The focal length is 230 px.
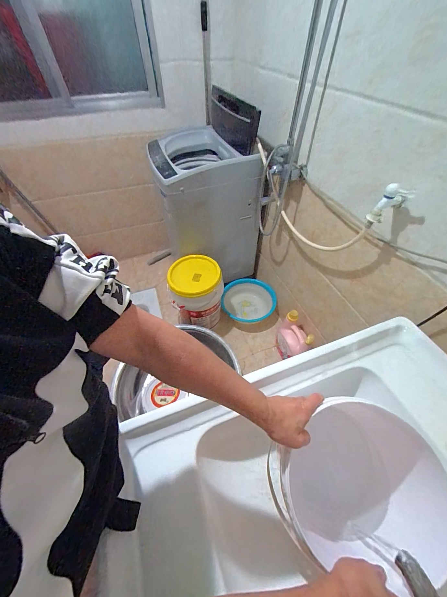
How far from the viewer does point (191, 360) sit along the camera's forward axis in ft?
1.010

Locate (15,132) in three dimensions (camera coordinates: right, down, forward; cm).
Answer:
(-108.3, -85.9, 118.0)

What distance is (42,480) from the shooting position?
182mm

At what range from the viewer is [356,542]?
0.385 m

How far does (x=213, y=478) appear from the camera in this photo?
483 millimetres

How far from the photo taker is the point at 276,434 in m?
0.340

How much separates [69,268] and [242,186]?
1020 mm

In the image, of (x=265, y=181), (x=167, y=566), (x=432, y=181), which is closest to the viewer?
(x=167, y=566)

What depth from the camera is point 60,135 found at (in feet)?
3.922

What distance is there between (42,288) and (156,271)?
1586 millimetres

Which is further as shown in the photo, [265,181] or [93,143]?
[93,143]

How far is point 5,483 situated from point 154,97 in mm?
1523

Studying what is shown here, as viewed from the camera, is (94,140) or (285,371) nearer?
(285,371)

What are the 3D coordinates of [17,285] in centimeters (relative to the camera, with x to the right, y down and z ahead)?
(-17.5, -1.1, 19.3)

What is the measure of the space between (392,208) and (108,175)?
147.1cm

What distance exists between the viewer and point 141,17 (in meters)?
0.945

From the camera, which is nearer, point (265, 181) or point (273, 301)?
point (265, 181)

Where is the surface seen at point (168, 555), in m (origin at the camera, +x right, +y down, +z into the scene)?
(-0.087, 0.408, 0.361)

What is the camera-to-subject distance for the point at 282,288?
134.9cm

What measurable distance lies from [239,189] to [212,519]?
1152mm

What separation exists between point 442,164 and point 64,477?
0.878 m

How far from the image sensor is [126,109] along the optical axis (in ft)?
3.755

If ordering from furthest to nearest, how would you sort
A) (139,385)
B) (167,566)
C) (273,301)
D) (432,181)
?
(273,301), (139,385), (432,181), (167,566)
